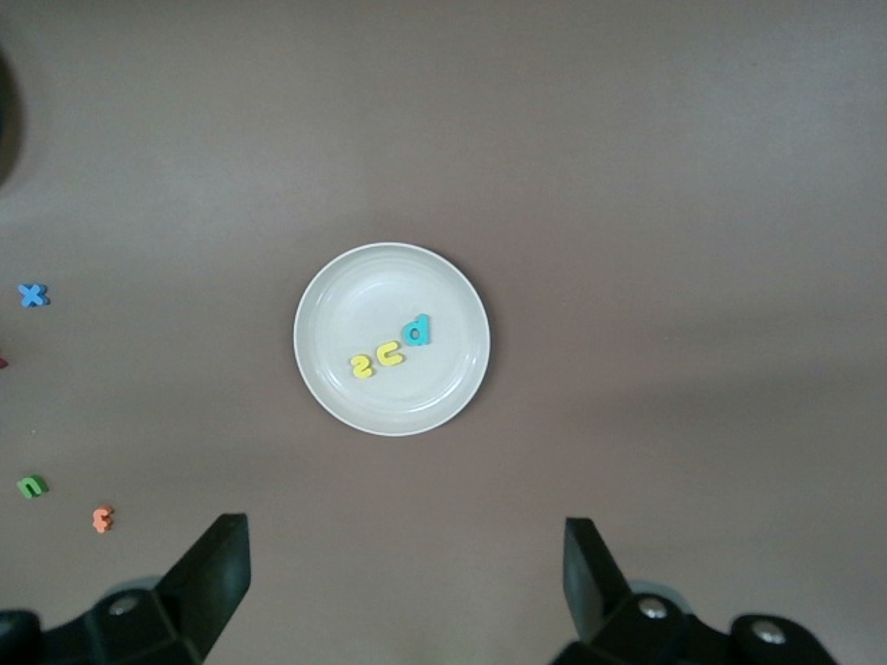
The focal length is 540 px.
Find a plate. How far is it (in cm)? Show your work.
Pixel: (392, 326)
Opposite edges: (294, 339), (489, 339)
Apparent span = 489 - 294 = 195 px
Actual span ≈ 19.9 cm
Distance = focal length * actual span / apparent span = 540 * 19.9 / 195 = 55.1 cm
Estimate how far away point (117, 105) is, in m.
0.538
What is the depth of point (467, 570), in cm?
61.1
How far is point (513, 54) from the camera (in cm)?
50.3
